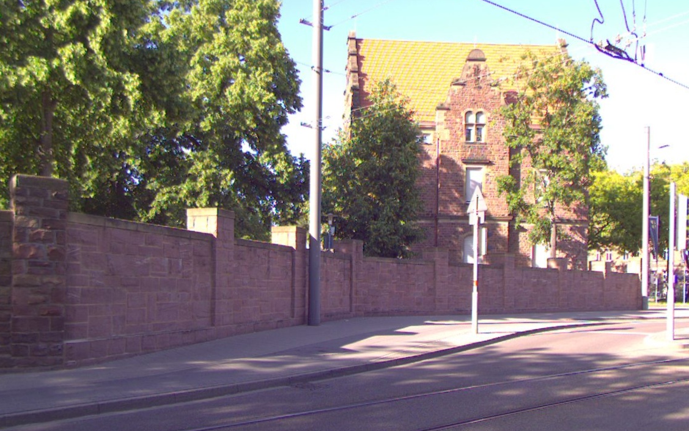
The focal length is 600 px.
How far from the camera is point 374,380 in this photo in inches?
351

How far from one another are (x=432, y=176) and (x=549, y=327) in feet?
85.7

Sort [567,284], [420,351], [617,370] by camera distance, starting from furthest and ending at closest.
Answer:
1. [567,284]
2. [420,351]
3. [617,370]

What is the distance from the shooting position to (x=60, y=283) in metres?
8.89

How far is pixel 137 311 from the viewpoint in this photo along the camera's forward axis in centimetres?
1049

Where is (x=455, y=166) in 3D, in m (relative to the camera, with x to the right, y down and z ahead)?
(7.98, -3.33, 44.40)

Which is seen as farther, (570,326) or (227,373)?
(570,326)

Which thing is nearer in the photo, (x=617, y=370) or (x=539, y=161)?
(x=617, y=370)

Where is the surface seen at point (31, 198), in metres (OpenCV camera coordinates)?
(-4.58, -0.24, 8.70)

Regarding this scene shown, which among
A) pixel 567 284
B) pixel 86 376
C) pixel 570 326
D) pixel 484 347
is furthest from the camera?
pixel 567 284

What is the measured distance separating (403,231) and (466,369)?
17039 mm

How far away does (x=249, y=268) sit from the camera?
14.4 m

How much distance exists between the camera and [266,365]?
936 centimetres

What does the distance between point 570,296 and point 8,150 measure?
26773 millimetres

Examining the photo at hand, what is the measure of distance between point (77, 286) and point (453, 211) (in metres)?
36.6

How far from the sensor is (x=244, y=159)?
34077 mm

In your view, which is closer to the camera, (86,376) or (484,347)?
(86,376)

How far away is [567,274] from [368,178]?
42.0 feet

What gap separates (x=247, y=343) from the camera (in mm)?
11612

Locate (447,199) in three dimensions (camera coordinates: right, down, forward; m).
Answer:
(7.36, -1.05, 44.12)

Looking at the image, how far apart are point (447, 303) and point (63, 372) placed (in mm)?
18652

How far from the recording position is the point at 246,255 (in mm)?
14301

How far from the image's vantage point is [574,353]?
12.7 metres
